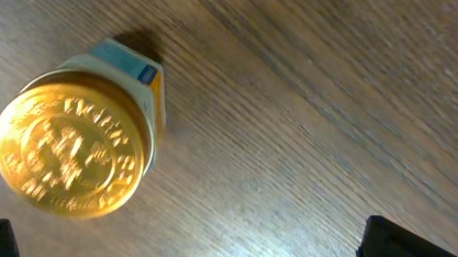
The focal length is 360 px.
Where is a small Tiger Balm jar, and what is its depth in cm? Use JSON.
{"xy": [79, 126], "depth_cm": 9.1}
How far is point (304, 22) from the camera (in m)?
0.130
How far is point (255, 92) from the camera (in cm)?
14.0
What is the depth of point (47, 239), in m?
0.168
